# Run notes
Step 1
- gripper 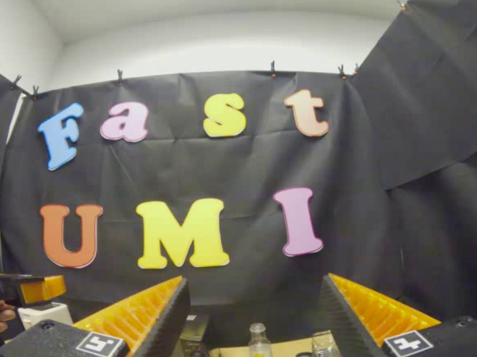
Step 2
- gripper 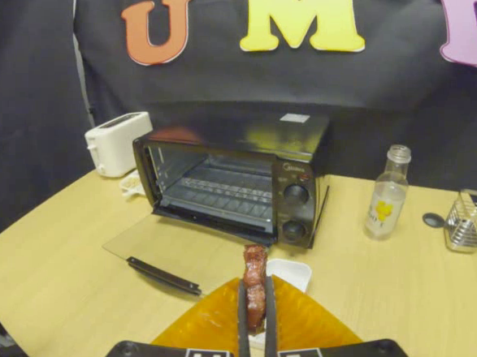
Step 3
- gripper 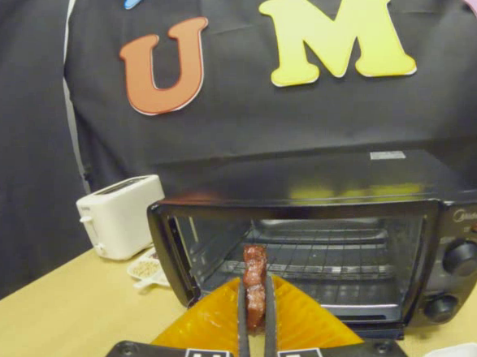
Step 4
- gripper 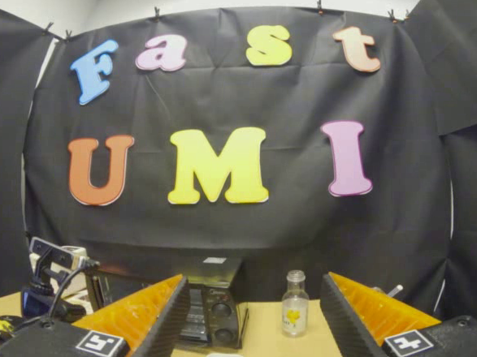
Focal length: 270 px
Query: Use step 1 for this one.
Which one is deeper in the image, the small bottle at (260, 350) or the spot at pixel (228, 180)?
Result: Seen from the camera, of the spot at pixel (228, 180) and the small bottle at (260, 350) the further one is the spot at pixel (228, 180).
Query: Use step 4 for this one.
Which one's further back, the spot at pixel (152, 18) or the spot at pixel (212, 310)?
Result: Ranking the spot at pixel (152, 18) and the spot at pixel (212, 310) by depth, the farther comes out as the spot at pixel (152, 18).
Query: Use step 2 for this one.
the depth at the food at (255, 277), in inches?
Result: From where the picture was taken, the food at (255, 277) is about 5.5 inches away.
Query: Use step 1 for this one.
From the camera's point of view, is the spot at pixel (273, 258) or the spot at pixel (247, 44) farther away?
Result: Of the spot at pixel (247, 44) and the spot at pixel (273, 258), the one farther from the camera is the spot at pixel (247, 44).
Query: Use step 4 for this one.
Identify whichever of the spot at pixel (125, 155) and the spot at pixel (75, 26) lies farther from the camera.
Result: Of the spot at pixel (125, 155) and the spot at pixel (75, 26), the more remote from the camera is the spot at pixel (75, 26).
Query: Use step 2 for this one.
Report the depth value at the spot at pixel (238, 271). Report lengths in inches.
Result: Relative to the camera, the spot at pixel (238, 271) sits at a depth of 15.9 inches.
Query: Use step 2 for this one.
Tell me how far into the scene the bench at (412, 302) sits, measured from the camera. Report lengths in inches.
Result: The bench at (412, 302) appears at a camera distance of 11.5 inches.
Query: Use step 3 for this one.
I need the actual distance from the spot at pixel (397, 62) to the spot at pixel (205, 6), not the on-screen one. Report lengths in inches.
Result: The actual distance between the spot at pixel (397, 62) and the spot at pixel (205, 6) is close to 22.9 inches.
